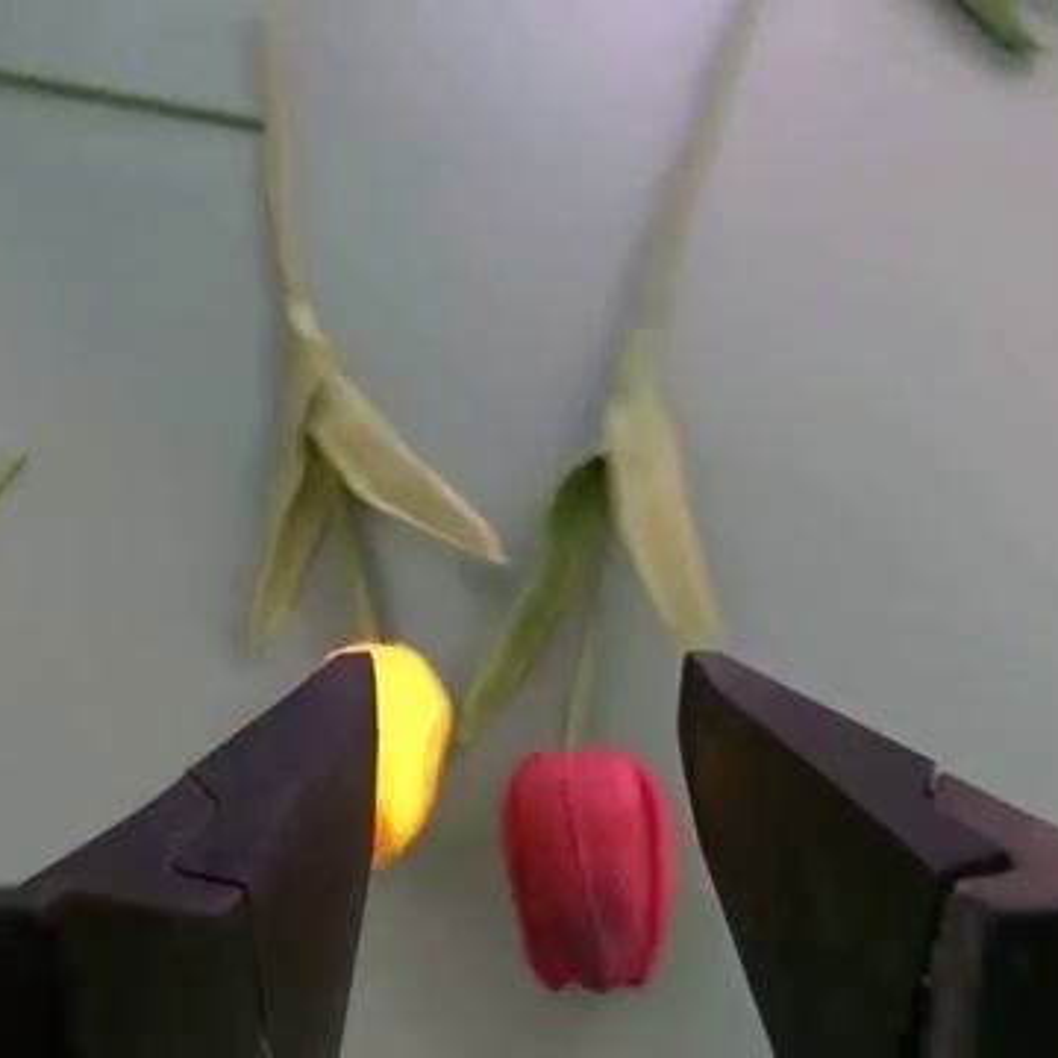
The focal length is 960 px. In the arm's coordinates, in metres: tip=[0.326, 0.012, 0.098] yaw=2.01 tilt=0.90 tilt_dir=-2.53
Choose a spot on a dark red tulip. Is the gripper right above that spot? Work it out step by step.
Dark red tulip: at (586, 862)
Going straight down, the gripper lands at: (611, 838)
Gap right in the picture ≈ -0.005 m
Gap up in the picture ≈ -0.004 m
Picture right, in the arm's axes = (cos(yaw), sin(yaw)) = (cos(2.01), sin(2.01)) = (-0.425, 0.905)
Picture up, in the arm's axes = (-sin(yaw), cos(yaw)) = (-0.905, -0.425)
Move = gap right × picture right + gap up × picture up = -0.005 × (-0.425, 0.905) + (-0.004) × (-0.905, -0.425) = (0.006, -0.003) m
Goal = tip + move = (0.326, 0.012) + (0.006, -0.003) = (0.332, 0.009) m
Distance to move = √(0.006² + (-0.003)²) = 0.007 m
Lined up (within 0.02 m)? 0.007 < 0.02, so yes
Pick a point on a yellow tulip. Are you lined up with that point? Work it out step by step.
Yellow tulip: at (401, 745)
Going straight down, the gripper lands at: (611, 838)
Gap right in the picture ≈ -0.040 m
Gap up in the picture ≈ 0.019 m
Picture right, in the arm's axes = (cos(yaw), sin(yaw)) = (cos(2.01), sin(2.01)) = (-0.425, 0.905)
Picture up, in the arm's axes = (-sin(yaw), cos(yaw)) = (-0.905, -0.425)
Move = gap right × picture right + gap up × picture up = -0.040 × (-0.425, 0.905) + 0.019 × (-0.905, -0.425) = (0.000, -0.044) m
Goal = tip + move = (0.326, 0.012) + (0.000, -0.044) = (0.326, -0.032) m
Distance to move = √(0.000² + (-0.044)²) = 0.044 m
Lined up (within 0.02 m)? 0.044 ≥ 0.02, so no
